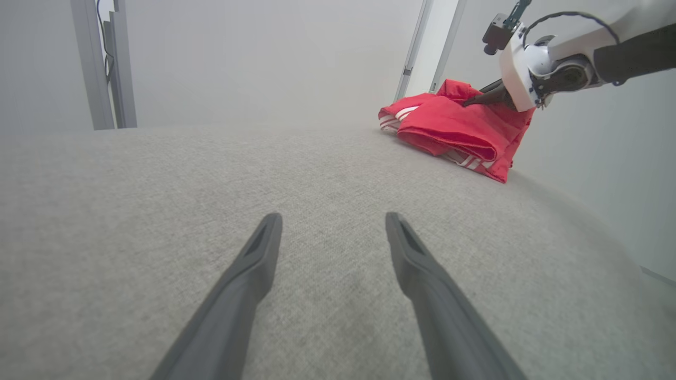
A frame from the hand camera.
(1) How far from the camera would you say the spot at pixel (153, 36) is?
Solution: 0.433 metres
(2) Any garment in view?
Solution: yes
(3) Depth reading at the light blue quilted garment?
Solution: no light blue quilted garment in this image
